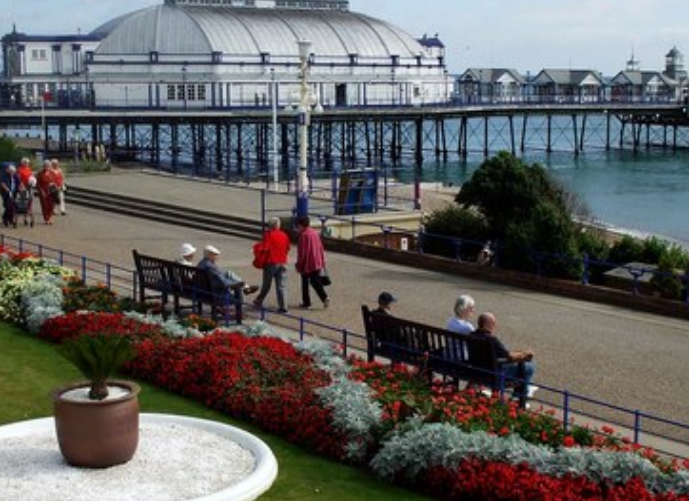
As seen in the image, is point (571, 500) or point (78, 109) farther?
point (78, 109)

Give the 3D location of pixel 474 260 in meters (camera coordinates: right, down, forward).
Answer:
(2.63, 0.20, 24.75)

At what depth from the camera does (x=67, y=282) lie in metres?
18.9

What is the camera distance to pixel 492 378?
12963 mm

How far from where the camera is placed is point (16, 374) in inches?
584

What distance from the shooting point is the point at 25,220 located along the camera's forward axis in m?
28.1

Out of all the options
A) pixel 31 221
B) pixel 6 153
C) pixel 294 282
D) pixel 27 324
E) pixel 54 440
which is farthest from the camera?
pixel 6 153

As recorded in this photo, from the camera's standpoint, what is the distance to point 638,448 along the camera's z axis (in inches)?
435

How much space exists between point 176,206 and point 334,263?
7314 mm

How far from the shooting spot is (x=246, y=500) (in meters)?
10.4

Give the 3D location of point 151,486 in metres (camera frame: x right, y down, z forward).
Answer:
(-1.70, 2.08, 10.53)

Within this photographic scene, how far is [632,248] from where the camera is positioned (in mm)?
23175

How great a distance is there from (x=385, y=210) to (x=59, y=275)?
11560 mm

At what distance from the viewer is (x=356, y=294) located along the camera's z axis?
67.3ft

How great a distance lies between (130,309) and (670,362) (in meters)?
7.44

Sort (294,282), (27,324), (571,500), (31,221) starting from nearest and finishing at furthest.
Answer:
(571,500) → (27,324) → (294,282) → (31,221)

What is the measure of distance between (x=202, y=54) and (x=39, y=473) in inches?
2763

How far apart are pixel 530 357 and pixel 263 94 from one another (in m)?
67.9

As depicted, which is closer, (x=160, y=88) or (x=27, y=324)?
(x=27, y=324)

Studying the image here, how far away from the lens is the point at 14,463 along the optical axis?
36.3 feet

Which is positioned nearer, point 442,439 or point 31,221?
point 442,439

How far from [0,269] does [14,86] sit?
58.9m

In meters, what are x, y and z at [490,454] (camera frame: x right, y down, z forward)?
(1.29, 1.80, 10.78)
